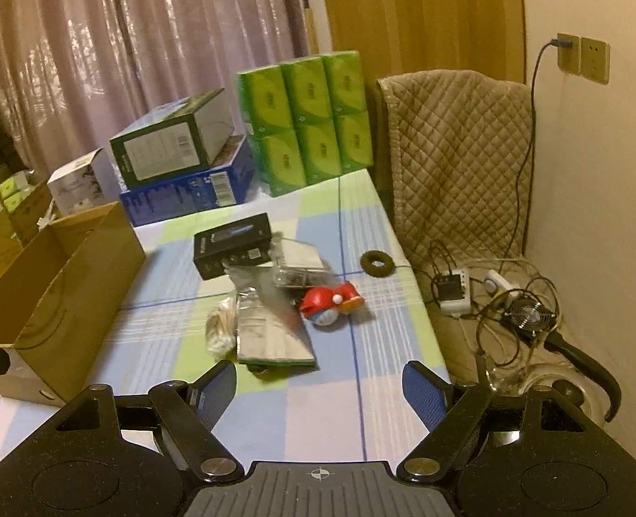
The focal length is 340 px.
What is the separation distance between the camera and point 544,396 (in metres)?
0.07

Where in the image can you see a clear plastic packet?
(298, 271)

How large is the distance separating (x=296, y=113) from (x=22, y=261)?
0.60 m

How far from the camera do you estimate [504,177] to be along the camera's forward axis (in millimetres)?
801

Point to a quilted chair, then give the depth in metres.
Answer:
[455,162], 0.789 metres

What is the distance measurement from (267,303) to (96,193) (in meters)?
0.58

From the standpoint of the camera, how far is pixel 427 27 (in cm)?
65.3

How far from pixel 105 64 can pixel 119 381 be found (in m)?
1.67

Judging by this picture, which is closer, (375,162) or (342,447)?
(342,447)

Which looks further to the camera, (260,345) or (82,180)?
(82,180)

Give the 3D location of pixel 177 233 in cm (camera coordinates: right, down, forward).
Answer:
(-28.1, -5.3, 66.1)

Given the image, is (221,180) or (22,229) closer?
(221,180)

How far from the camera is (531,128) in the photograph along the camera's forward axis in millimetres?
734

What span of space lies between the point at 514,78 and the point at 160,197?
91.4 cm

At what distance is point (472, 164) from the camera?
0.79 meters

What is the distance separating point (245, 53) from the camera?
4.483ft

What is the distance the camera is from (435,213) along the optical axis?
86.0 centimetres

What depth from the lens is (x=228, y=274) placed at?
1.432ft

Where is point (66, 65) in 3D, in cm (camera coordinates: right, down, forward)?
(-129.9, -103.8, 124.5)
